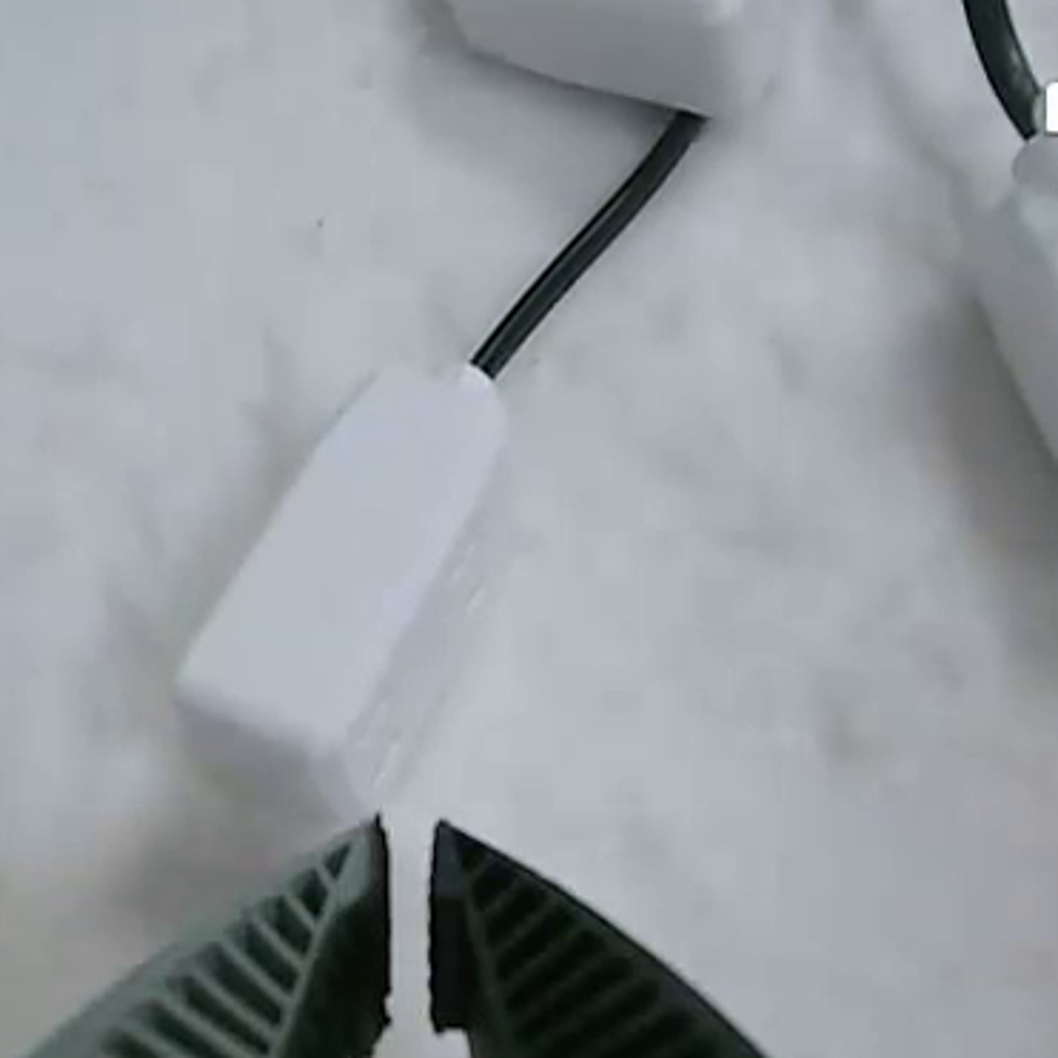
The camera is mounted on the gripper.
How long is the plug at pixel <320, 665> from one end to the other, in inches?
2.1 inches

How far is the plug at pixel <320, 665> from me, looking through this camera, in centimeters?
13.1 centimeters

